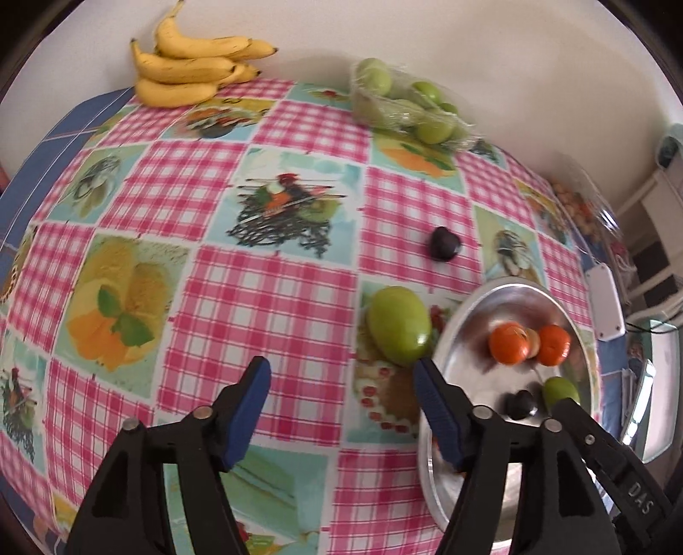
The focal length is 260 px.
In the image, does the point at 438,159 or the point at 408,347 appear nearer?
the point at 408,347

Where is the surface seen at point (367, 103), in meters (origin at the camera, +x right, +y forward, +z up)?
(0.031, 0.241, 0.216)

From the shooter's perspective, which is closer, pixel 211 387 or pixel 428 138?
pixel 211 387

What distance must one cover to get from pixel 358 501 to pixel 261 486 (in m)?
0.063

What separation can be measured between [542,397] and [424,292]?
6.68 inches

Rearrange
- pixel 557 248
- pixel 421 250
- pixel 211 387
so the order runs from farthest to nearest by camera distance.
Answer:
pixel 557 248 → pixel 421 250 → pixel 211 387

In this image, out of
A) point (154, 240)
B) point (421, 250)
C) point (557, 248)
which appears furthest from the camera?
point (557, 248)

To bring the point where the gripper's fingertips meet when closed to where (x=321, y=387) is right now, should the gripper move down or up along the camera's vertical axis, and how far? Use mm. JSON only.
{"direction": "down", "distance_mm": 25}

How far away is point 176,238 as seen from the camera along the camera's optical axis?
174 mm

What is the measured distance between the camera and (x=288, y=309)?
17.4 centimetres

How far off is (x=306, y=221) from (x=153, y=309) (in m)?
0.136

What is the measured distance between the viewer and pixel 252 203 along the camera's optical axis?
200mm

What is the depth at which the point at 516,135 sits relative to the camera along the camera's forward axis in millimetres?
327

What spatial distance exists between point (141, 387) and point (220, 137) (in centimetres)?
24.8

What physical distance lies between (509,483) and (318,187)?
0.320 meters

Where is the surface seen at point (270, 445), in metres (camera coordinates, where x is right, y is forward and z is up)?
(-0.043, 0.137, -0.093)

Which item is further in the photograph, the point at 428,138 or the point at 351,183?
the point at 428,138

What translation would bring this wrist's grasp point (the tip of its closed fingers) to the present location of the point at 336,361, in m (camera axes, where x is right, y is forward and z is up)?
(-0.003, 0.037, -0.009)

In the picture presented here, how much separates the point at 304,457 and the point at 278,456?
0.051 feet

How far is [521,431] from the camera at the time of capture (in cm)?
6.2

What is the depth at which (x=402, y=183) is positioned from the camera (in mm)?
244

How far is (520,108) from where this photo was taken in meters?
0.282

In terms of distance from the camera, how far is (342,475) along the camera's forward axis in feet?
0.452

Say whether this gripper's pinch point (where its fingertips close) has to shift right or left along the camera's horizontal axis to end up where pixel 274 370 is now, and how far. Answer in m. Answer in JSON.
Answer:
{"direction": "left", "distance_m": 0.041}

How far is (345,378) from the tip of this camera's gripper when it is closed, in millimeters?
39

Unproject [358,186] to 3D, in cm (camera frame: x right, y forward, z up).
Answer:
(1.7, 23.0, 10.0)

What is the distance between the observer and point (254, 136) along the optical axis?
0.232 m
